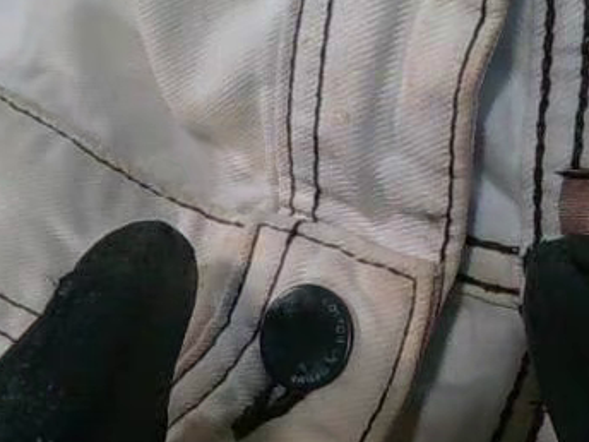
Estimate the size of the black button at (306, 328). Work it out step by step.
True span ≈ 1.7 cm
Endpoints: (306, 285), (306, 391)
Span in the image = 391 - 285 = 106 px
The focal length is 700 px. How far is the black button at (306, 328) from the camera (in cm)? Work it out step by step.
Depth = focal length * true span / span in the image = 700 * 1.7 / 106 = 11.2 cm
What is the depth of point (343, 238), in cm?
11.3
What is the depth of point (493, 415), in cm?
10.2
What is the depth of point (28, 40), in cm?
15.3
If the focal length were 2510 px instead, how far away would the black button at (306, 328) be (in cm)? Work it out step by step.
Depth = focal length * true span / span in the image = 2510 * 1.7 / 106 = 40.3 cm
